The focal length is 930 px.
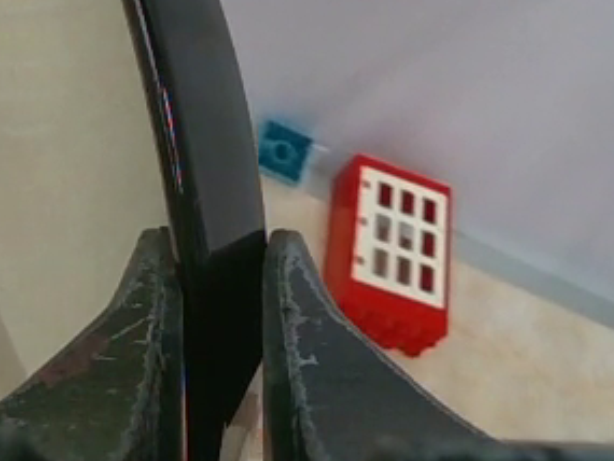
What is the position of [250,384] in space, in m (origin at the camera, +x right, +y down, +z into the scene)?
(-0.007, 0.019, 0.120)

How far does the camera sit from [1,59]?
0.702 feet

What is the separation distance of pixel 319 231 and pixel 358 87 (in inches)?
3.42

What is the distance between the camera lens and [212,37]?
0.122m

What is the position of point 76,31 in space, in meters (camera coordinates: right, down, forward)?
(-0.047, -0.040, 0.182)

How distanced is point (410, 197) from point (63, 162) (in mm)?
359

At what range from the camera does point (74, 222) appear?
0.658ft

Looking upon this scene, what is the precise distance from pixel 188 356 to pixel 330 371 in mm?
15

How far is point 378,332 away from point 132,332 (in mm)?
418

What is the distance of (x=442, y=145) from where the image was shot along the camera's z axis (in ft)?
1.795

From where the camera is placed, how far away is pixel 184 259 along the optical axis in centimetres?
11.3

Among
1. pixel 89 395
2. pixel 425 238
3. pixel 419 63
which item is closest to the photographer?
pixel 89 395

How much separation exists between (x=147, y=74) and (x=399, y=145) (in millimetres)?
451

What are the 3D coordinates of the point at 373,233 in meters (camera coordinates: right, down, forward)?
(0.036, 0.001, 0.518)

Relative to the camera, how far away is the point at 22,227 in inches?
8.76

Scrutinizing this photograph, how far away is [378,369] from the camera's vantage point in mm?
94

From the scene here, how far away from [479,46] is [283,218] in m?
0.147

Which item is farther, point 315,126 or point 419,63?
point 315,126

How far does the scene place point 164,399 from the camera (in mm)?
85

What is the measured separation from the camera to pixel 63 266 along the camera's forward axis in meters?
0.209

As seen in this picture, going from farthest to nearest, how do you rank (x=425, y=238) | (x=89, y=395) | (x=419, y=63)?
1. (x=425, y=238)
2. (x=419, y=63)
3. (x=89, y=395)

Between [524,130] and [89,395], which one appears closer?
[89,395]
